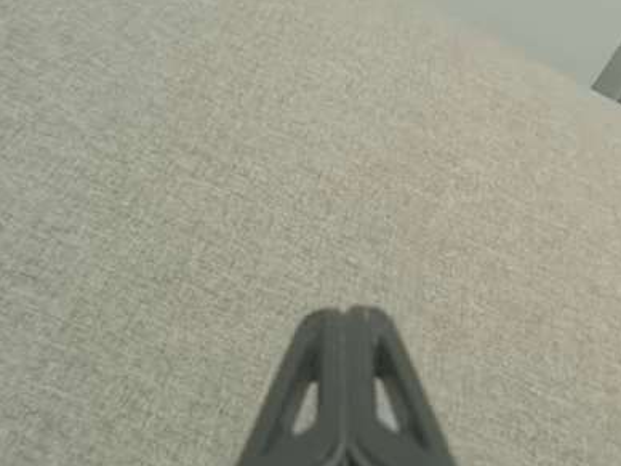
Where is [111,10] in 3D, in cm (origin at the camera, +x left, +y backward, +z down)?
(7.7, -30.8, -8.6)

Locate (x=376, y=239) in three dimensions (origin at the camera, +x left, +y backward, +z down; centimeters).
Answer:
(-2.2, -25.9, 0.2)

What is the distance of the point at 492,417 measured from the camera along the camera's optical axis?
0.221m

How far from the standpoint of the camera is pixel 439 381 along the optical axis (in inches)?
8.79

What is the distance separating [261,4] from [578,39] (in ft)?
1.676

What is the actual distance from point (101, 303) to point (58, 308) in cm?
1.1

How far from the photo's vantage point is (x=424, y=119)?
0.333 m

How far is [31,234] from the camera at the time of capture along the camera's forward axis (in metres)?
0.210

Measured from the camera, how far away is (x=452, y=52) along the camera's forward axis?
0.414 metres

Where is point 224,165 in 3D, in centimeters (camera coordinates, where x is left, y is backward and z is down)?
(2.8, -25.9, -2.2)

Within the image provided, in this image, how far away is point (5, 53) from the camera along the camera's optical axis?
10.33 inches

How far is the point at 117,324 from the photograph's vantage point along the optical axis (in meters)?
0.199

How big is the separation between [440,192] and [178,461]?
156 millimetres

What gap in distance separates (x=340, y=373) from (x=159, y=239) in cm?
14.5

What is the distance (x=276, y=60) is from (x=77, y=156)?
0.373 ft

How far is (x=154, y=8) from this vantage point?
1.050ft

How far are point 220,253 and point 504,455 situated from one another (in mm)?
100

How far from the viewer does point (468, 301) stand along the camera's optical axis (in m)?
0.253
